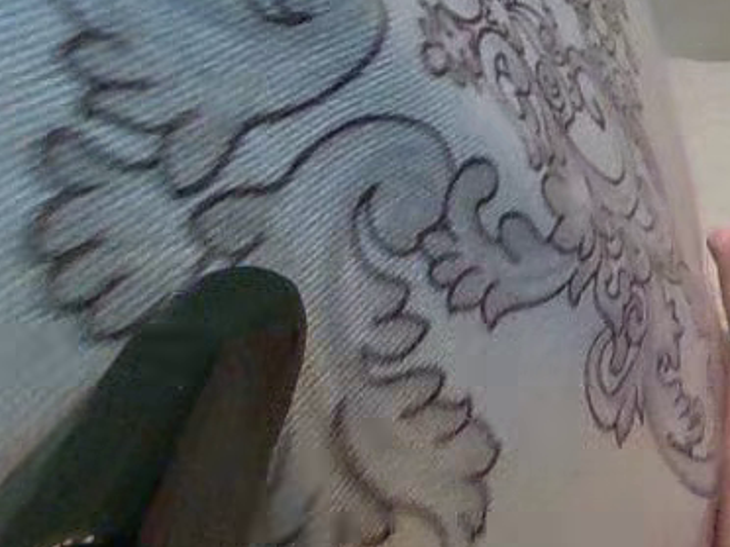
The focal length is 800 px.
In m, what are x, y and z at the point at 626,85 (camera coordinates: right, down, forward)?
(0.088, -0.064, 0.259)

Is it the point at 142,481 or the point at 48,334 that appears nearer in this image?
the point at 142,481

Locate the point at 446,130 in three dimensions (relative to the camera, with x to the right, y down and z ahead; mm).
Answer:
(15, -26, 143)

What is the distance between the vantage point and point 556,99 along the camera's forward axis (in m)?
0.197

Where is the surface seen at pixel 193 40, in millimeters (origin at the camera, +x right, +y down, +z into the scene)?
(-23, -31, 107)

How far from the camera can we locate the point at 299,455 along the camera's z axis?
11.4 cm

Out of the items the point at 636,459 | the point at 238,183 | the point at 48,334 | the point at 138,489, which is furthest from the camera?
the point at 636,459

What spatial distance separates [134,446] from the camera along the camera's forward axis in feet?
0.228

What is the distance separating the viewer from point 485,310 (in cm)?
14.7

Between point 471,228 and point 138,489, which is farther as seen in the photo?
point 471,228

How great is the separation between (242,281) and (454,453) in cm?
5.6

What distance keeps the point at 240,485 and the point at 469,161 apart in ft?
0.267

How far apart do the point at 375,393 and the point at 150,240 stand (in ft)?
0.144

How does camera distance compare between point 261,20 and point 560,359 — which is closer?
point 261,20

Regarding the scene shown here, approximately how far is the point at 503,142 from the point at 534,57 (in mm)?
46

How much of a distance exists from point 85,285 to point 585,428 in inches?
4.65

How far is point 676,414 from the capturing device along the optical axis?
0.724ft

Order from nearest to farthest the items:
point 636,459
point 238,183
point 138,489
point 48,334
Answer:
1. point 138,489
2. point 48,334
3. point 238,183
4. point 636,459

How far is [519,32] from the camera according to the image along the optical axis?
190 millimetres

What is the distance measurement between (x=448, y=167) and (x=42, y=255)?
0.243 ft

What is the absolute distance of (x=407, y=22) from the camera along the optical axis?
142 millimetres

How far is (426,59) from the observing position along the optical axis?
144 millimetres

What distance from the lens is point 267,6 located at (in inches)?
4.58
